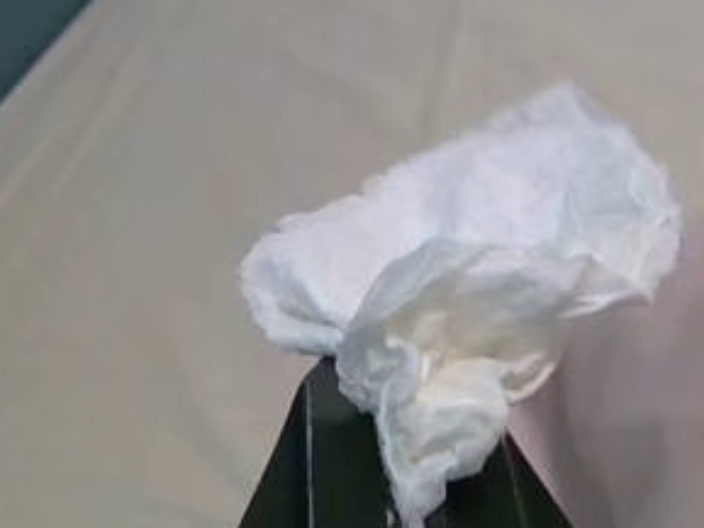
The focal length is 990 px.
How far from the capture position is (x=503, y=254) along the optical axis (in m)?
0.09

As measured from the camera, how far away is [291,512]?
0.250 ft

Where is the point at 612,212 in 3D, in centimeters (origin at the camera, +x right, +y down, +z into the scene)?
(2.5, -0.5, 9.8)

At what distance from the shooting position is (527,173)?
0.339ft

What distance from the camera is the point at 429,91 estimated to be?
499mm

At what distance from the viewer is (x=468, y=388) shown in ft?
0.27

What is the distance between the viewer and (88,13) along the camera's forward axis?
2.512 ft

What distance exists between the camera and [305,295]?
0.10 m

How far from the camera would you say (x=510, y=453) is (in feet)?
0.27

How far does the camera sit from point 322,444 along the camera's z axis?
0.08m
